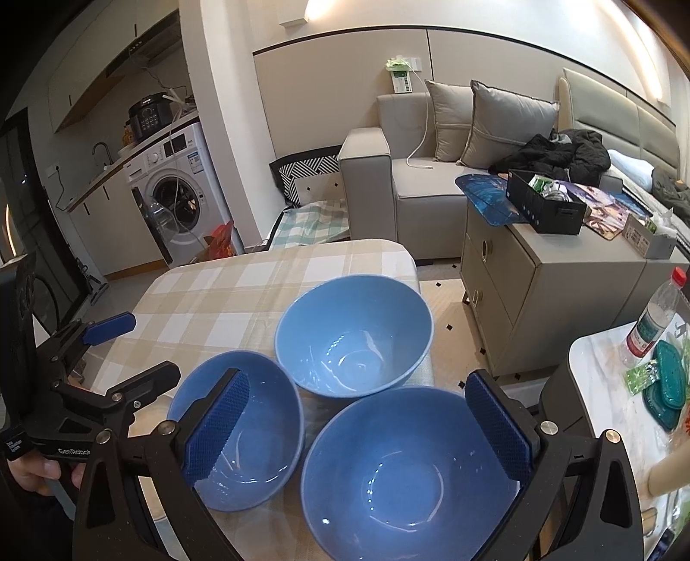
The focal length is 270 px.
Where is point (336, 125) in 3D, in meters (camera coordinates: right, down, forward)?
(-0.131, -1.060, 1.369)

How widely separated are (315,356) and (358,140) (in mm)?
1072

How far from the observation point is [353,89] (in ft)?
3.934

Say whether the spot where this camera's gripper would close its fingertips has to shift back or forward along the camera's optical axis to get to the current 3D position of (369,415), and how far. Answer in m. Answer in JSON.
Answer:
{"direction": "forward", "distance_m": 0.088}

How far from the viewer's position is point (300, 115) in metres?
1.325

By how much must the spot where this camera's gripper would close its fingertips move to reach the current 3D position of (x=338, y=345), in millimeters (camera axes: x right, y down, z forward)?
(-26, 25, 214)

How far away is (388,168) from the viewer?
0.848 meters

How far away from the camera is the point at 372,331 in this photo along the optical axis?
346mm

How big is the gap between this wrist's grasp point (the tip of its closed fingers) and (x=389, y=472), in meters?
0.160

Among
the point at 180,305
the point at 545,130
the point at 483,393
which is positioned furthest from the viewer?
the point at 545,130

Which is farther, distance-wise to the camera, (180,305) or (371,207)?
(371,207)

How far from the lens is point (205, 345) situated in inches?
15.78

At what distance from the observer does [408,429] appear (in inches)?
8.87

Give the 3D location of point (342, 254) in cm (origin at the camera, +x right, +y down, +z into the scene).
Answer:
(-3.0, -8.7, 52.7)

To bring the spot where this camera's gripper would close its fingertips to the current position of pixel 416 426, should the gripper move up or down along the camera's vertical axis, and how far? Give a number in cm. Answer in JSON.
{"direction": "down", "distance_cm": 8.3}

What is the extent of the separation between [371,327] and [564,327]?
0.480 m

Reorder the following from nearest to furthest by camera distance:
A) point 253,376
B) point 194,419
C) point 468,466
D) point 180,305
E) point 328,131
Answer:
point 194,419 < point 468,466 < point 253,376 < point 180,305 < point 328,131

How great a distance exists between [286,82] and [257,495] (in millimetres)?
1811

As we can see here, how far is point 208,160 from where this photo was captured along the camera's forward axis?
1.027m

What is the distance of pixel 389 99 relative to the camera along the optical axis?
1152 millimetres

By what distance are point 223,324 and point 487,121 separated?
122.5 centimetres

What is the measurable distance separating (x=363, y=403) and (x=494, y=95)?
1.233 metres

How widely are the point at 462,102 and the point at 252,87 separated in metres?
1.175

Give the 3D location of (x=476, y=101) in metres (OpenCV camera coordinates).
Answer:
(0.512, -0.847, 0.817)

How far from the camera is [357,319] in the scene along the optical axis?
346 mm

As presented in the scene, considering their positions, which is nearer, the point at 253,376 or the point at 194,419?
the point at 194,419

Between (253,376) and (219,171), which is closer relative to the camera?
(253,376)
